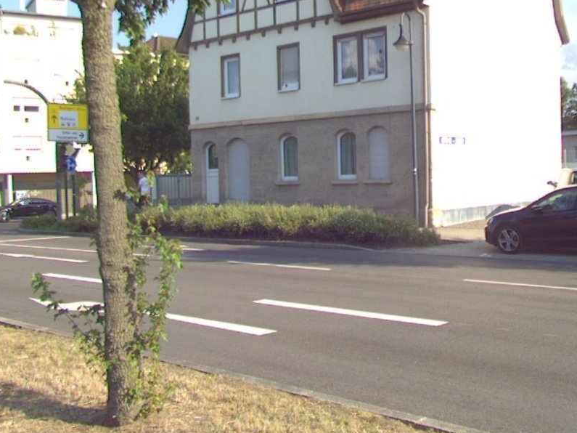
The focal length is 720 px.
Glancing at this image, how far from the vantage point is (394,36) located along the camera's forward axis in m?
21.3

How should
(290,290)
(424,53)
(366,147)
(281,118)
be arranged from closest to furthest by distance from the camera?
(290,290) < (424,53) < (366,147) < (281,118)

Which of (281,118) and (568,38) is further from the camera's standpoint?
(568,38)

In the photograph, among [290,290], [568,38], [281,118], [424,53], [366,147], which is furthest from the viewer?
[568,38]

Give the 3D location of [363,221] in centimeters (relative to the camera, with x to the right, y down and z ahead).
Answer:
(196, 11, 1861)

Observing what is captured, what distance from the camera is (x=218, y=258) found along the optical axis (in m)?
18.0

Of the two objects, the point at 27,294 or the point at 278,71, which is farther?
the point at 278,71

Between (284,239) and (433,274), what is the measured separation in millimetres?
7612

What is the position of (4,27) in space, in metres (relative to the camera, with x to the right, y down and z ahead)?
(-21.30, -13.89, 56.07)

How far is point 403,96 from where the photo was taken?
21.2 metres

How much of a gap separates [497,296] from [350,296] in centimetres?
212

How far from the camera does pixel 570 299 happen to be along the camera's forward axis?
9.66 meters

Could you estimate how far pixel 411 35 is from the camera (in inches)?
820

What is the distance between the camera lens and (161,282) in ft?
43.1

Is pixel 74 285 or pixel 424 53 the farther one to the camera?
pixel 424 53

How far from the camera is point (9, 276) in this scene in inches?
597

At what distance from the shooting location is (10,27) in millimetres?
56225

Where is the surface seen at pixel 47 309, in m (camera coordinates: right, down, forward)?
(-3.22, 1.20, 10.12)

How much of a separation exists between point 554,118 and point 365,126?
8892 mm

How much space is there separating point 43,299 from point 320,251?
8.58 meters

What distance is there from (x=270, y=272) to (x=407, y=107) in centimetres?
872

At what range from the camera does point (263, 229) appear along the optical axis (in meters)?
20.6

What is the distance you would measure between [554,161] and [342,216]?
11780 mm
